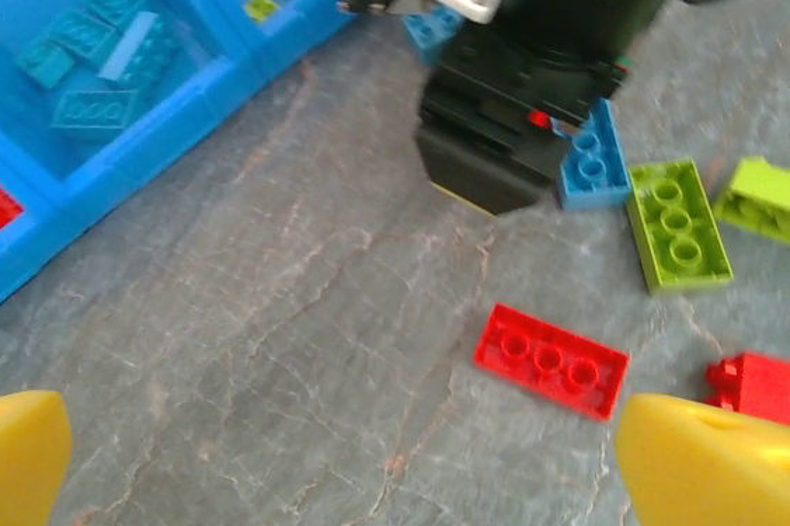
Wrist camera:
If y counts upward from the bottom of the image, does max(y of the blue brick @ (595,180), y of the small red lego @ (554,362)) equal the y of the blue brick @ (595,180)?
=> Yes
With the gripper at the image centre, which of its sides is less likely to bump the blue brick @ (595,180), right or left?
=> Left
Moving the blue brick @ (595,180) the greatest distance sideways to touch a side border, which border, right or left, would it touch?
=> Left
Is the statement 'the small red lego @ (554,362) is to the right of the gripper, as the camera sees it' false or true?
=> True
